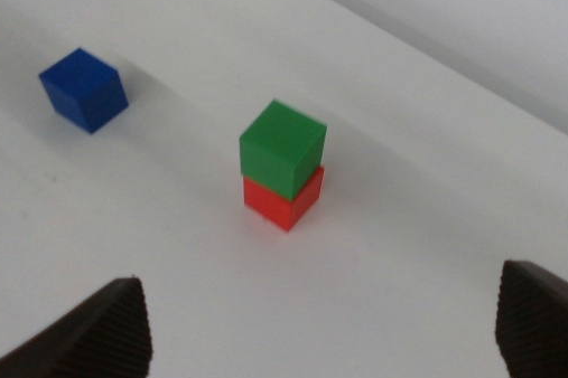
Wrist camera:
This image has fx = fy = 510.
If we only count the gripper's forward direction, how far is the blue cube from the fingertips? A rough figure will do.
0.35m
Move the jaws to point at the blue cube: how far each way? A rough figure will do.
0.21m left, 0.00m up
